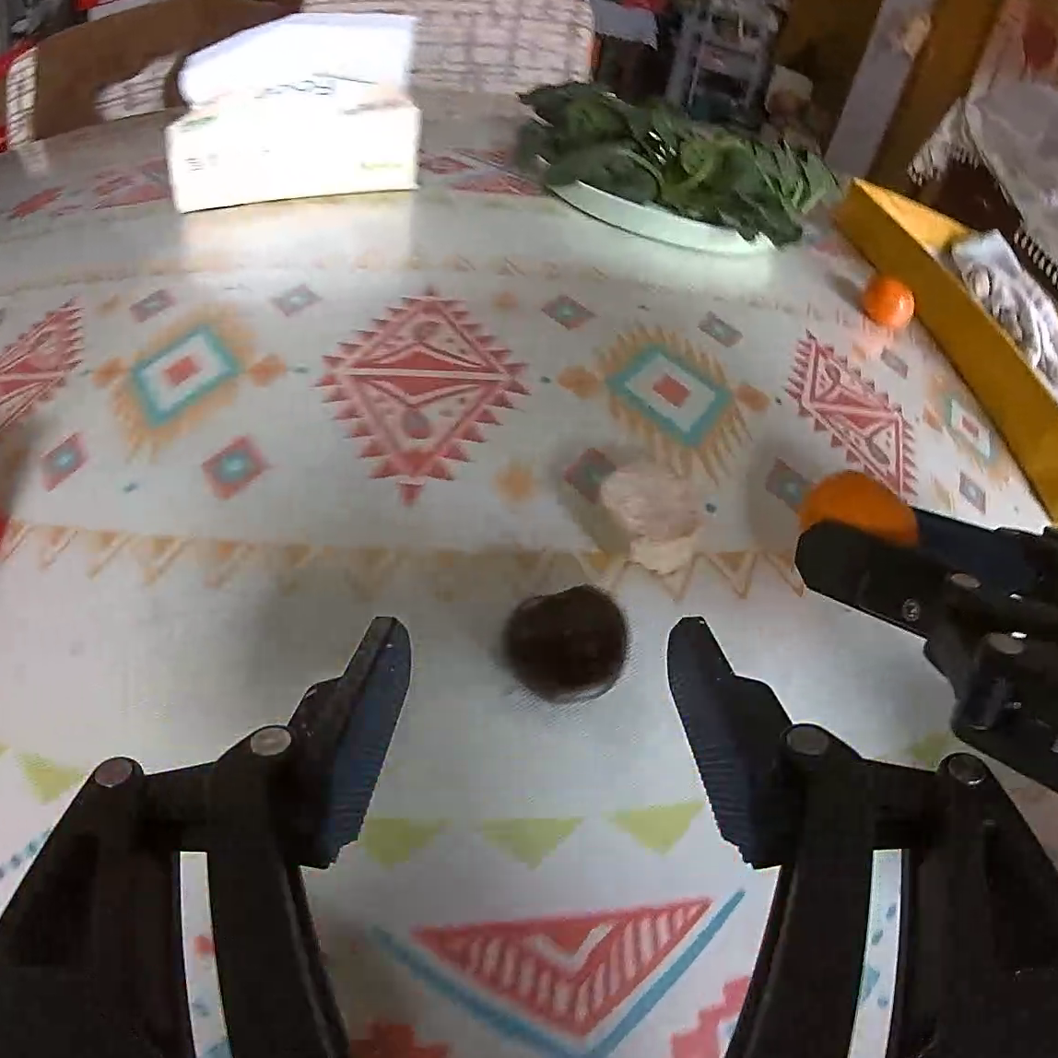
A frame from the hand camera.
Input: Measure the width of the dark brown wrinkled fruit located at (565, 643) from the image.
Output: 0.027 m.
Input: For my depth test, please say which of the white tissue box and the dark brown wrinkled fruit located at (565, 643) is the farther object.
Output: The white tissue box.
